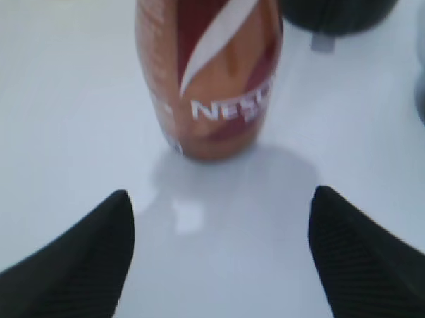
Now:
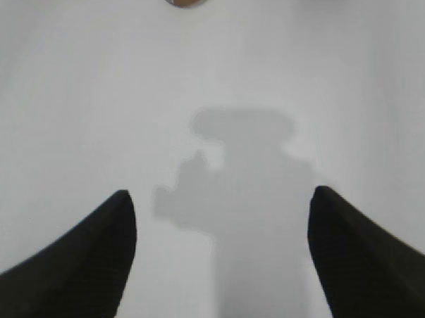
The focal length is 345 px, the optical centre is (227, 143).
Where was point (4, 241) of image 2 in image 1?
out of view
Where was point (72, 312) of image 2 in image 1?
on the gripper
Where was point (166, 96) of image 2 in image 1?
out of view
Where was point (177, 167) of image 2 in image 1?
out of view
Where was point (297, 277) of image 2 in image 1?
out of view
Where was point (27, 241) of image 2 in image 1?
out of view
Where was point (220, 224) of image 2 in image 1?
out of view
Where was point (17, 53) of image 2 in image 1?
out of view
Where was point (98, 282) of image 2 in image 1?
on the gripper
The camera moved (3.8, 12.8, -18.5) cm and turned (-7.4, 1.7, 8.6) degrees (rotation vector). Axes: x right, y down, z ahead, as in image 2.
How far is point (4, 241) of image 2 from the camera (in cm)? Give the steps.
In image 1: out of view, so can't triangulate
Depth by eye ≈ 29.2 cm
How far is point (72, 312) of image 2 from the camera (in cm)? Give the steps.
In image 1: it moves with the camera, so can't triangulate
Depth by eye ≈ 7.4 cm
